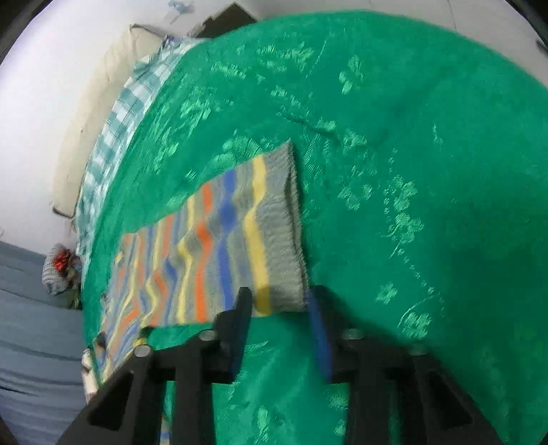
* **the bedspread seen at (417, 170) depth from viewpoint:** 75 mm
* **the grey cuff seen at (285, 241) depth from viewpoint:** 109 mm
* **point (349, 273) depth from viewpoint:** 88 mm
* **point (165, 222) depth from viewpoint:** 212 mm
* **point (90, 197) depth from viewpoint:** 1089 mm
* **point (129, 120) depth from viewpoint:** 949 mm
